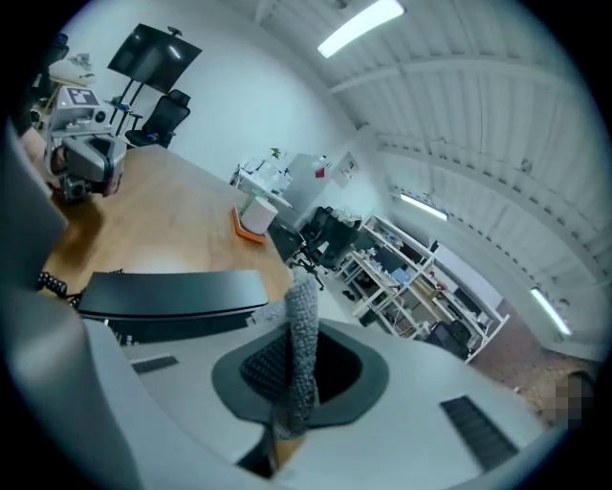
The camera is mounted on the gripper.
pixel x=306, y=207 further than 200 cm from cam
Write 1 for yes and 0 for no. 1
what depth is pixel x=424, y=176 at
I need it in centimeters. 212.3 cm
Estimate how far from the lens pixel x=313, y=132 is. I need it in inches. 78.5 in
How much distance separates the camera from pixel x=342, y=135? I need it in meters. 2.179 m
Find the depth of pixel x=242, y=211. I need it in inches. 18.1 in
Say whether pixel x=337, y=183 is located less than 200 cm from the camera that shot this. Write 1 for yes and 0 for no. 0
